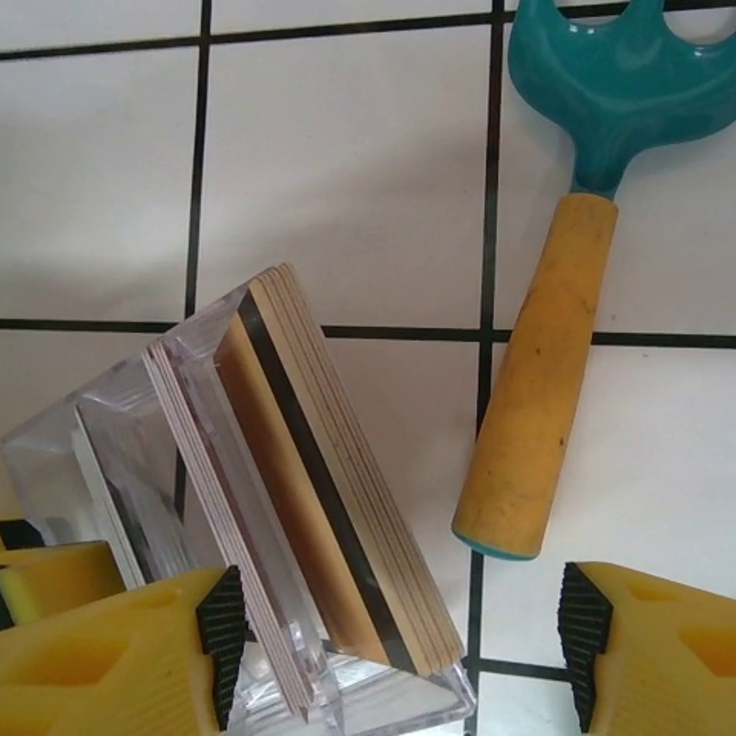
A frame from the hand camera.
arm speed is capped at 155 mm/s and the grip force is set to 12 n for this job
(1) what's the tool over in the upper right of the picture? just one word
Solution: fork
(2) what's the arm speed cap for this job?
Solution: the arm speed is capped at 155 mm/s.
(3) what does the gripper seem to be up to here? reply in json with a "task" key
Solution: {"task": "reaching in with open jaws, likely to pick something up"}
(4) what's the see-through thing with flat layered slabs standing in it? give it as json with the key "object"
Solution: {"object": "clear plastic holder"}
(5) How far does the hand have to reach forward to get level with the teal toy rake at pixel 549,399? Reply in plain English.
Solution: Along where the gripper points, the separation between its tips and the teal toy rake at pixel 549,399 is 7.3 centimeters.
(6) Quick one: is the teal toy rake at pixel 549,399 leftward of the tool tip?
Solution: Nope
